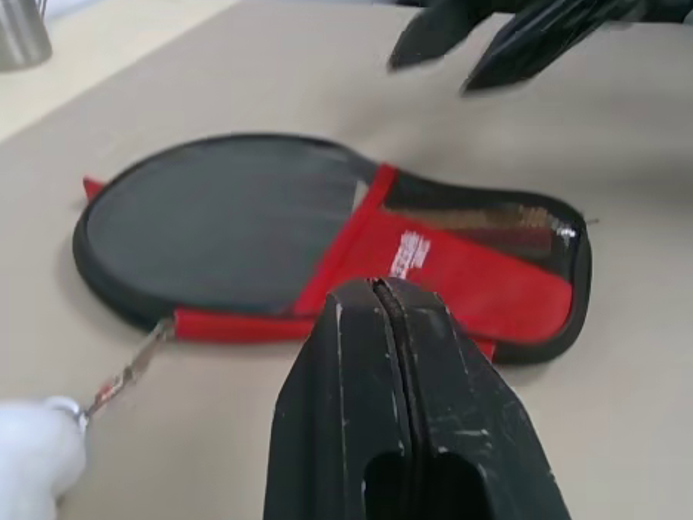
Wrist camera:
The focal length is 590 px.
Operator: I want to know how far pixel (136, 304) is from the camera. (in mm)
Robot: 272
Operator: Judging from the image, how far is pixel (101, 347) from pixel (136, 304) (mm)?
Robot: 25
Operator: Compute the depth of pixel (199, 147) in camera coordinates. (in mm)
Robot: 395
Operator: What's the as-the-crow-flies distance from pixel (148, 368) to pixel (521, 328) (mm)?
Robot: 159
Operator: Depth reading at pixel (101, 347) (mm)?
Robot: 258
